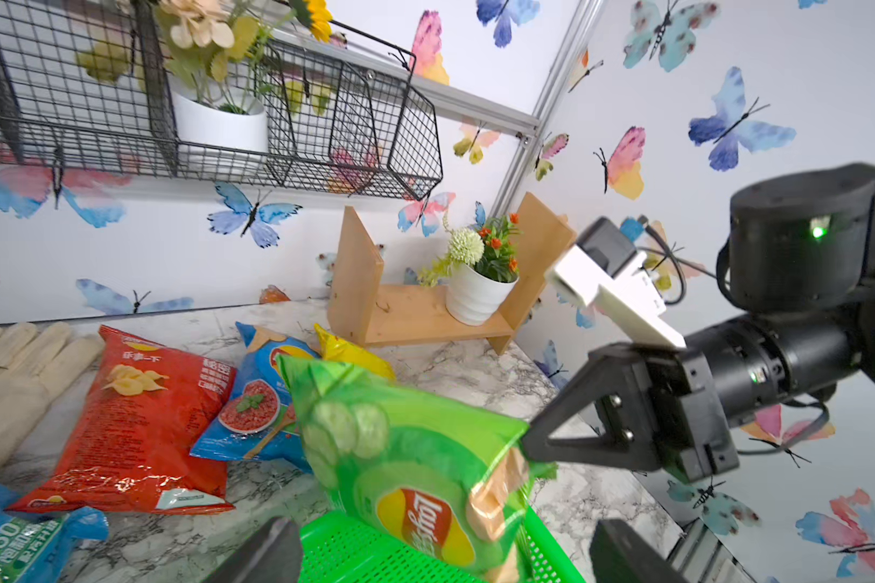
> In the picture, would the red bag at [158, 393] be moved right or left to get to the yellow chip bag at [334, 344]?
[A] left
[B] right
B
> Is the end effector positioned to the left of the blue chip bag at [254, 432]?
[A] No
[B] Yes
A
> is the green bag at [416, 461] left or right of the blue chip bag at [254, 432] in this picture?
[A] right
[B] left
A
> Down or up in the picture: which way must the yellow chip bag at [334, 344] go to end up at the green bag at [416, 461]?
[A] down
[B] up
A
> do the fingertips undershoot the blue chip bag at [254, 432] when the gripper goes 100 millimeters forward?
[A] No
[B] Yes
B
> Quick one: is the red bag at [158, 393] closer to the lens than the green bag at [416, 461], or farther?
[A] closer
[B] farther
B
